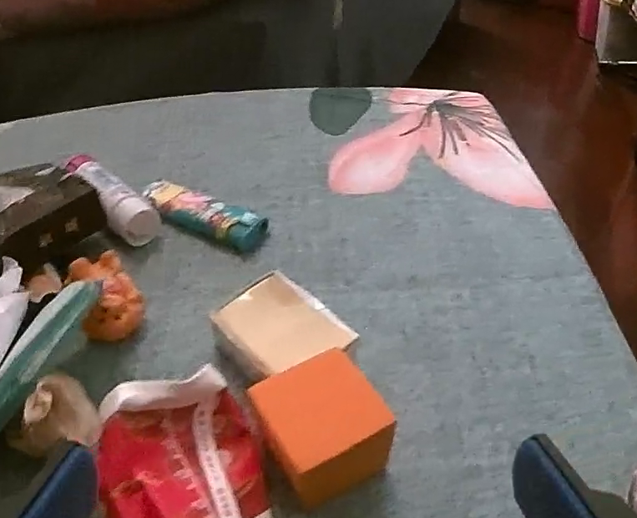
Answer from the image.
[request] Report the depth value at the point at [373, 352].
[reply] Somewhere near 0.209 m.
[request] Am I right that the point at [624, 210] is closer to the camera than the table near [441, 275], or not?
[reply] no
[request] please estimate depth for the point at [624, 42]
[reply] Somewhere near 1.603 m.
[request] which is nearer, the point at [96, 425] or the point at [137, 376]
[reply] the point at [96, 425]
[request] The point at [587, 390] — depth?
[reply] About 0.190 m from the camera.
